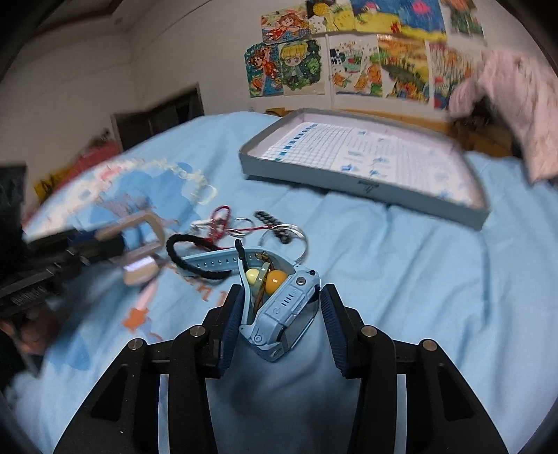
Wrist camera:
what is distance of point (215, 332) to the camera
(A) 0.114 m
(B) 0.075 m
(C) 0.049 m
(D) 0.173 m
B
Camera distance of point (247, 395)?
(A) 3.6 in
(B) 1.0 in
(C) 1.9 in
A
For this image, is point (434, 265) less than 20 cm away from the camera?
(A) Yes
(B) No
A
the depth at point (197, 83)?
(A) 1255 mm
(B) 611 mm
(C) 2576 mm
A
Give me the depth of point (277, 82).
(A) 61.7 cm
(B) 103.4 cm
B
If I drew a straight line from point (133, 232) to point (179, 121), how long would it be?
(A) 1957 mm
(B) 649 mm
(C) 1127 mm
A
